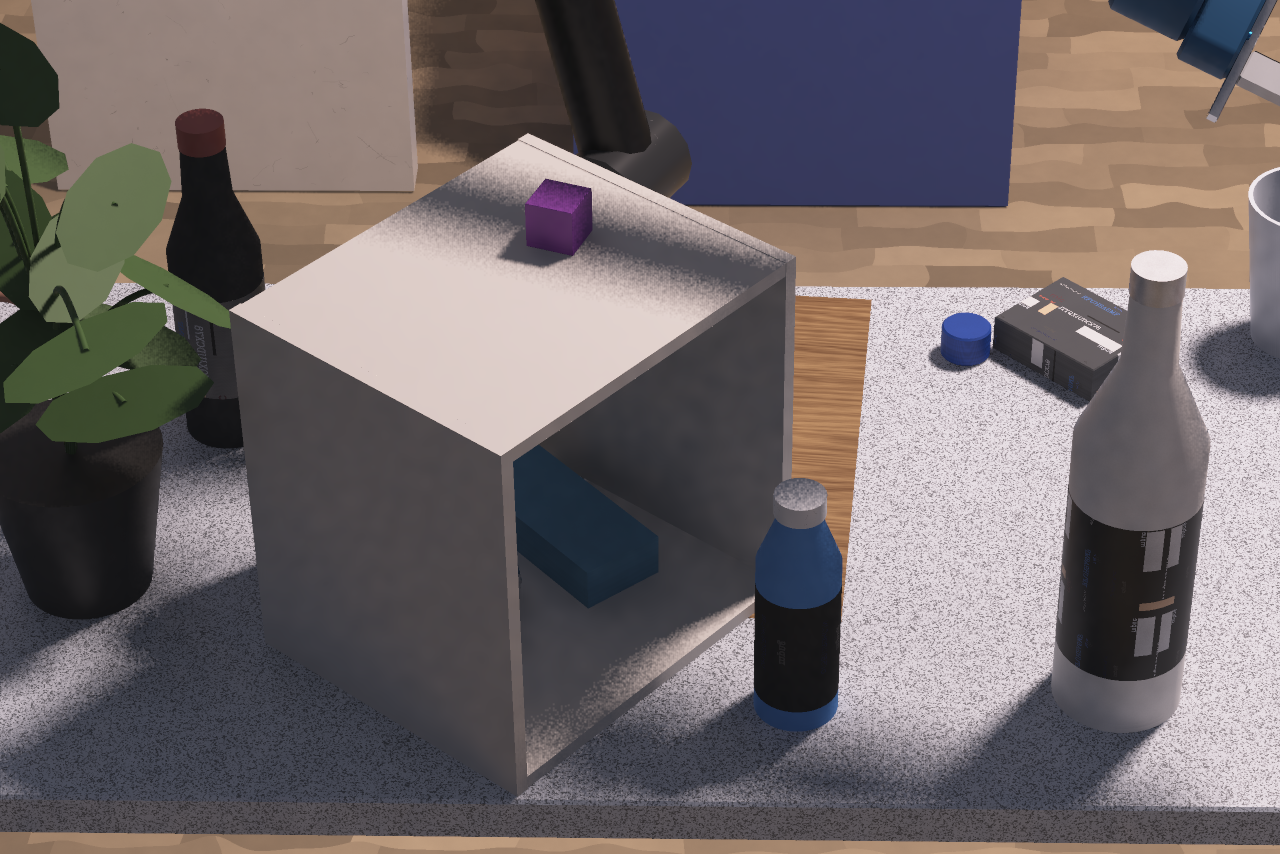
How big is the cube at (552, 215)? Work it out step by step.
Physical size ≈ 4.1 cm
Opposite edges: (525, 209), (592, 224)
Size in the image = √((592 − 525)² + (224 − 209)²) = 69 px
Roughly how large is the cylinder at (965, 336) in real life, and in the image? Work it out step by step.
Physical size ≈ 3.6 cm
Opposite edges: (964, 365), (967, 313)
Size in the image = √((967 − 964)² + (365 − 313)²) = 52 px
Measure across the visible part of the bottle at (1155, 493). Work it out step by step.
Physical size ≈ 7.4 cm
Opposite edges: (1068, 484), (1203, 498)
Size in the image = √((1203 − 1068)² + (498 − 484)²) = 136 px
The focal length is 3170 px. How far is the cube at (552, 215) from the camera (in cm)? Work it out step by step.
Distance from the camera = focal length × physical size / size in the image = 3170 × 4.1 / 69 = 188.4 cm
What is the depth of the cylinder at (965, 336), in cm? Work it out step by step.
Distance from the camera = focal length × physical size / size in the image = 3170 × 3.6 / 52 = 219.5 cm
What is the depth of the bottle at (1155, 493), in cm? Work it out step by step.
Distance from the camera = focal length × physical size / size in the image = 3170 × 7.4 / 136 = 172.5 cm
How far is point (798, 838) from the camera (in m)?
1.814
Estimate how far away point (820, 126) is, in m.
3.655
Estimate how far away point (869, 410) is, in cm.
209.8
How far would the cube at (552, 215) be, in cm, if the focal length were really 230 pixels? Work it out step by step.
Distance from the camera = focal length × physical size / size in the image = 230 × 4.1 / 69 = 13.7 cm
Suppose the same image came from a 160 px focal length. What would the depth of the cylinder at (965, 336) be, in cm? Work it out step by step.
Distance from the camera = focal length × physical size / size in the image = 160 × 3.6 / 52 = 11.1 cm
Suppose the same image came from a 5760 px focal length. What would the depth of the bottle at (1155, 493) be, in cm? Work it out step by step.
Distance from the camera = focal length × physical size / size in the image = 5760 × 7.4 / 136 = 313.4 cm
